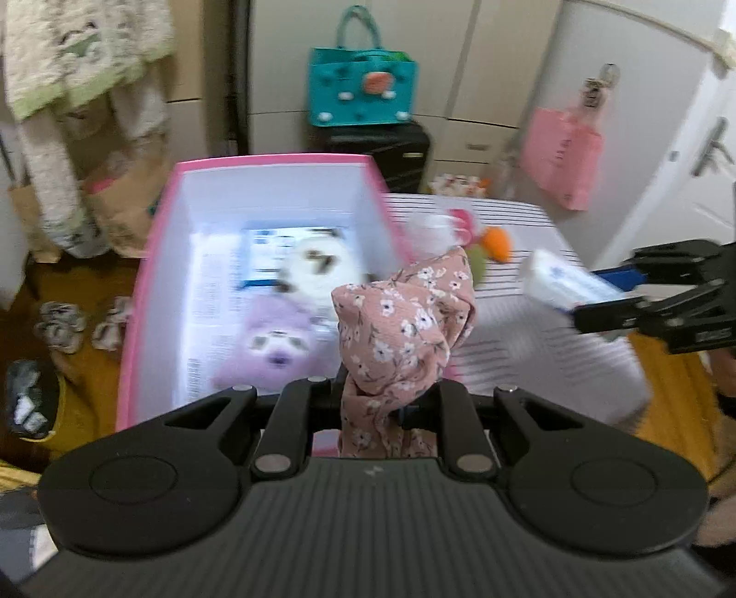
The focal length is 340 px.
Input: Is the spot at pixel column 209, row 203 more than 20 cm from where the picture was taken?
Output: yes
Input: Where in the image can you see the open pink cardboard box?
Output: column 138, row 294
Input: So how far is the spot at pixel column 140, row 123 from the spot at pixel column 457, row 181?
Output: 122.4 cm
